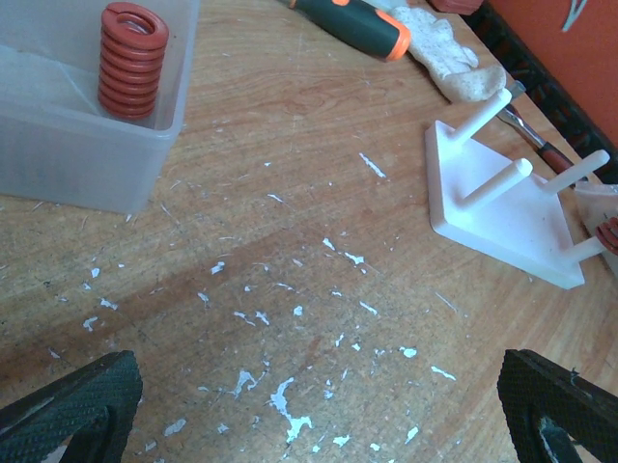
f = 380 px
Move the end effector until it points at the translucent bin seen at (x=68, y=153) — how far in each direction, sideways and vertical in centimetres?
Left by 9.4 cm / up by 3.9 cm.
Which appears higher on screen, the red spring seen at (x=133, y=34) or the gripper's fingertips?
The red spring seen at (x=133, y=34).
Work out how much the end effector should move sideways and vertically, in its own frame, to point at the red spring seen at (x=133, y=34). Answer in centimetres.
Left by 8.7 cm / up by 8.2 cm.
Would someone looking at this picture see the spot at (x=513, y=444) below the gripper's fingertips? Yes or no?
Yes.
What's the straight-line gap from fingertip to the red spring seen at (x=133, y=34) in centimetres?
Approximately 17.4 cm.
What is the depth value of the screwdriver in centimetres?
Approximately 34.4 cm.
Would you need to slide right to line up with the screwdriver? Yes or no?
Yes.
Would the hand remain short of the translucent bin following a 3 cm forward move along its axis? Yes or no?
Yes.
